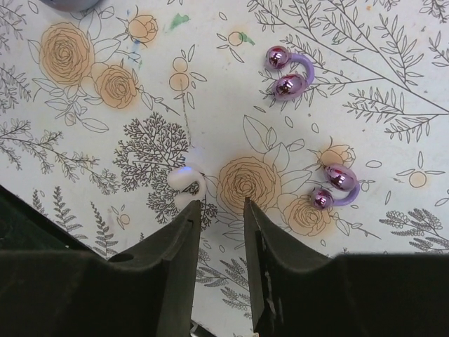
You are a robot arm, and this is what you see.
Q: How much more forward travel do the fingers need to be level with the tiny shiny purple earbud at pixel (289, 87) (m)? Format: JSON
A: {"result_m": 0.046}
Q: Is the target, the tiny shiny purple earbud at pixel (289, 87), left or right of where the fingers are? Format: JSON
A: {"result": "right"}
